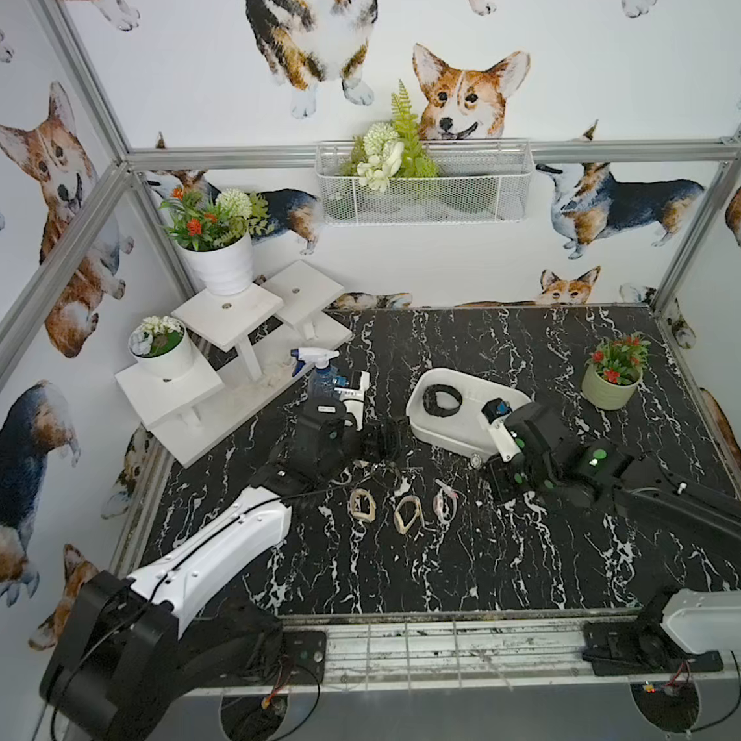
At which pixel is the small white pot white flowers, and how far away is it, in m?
(161, 345), 0.859 m
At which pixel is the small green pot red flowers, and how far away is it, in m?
(612, 373), 0.980 m
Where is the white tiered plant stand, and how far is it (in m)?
(253, 332), 0.913 m
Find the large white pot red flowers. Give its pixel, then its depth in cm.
(213, 236), 85.3 cm
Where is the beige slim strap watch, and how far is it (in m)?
(404, 527), 0.859 m
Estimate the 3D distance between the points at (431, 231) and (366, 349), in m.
0.315
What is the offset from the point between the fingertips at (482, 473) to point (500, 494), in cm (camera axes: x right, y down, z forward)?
1.1, 0.4, -11.1
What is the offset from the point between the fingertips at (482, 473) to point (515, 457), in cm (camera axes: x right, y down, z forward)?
3.5, -4.8, -9.9
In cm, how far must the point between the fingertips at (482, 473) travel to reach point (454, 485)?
12.9
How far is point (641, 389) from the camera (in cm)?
108.4
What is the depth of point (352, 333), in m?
1.195
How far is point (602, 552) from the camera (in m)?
0.856
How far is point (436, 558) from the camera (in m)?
0.853
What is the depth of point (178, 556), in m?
0.478
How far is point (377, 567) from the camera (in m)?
0.844
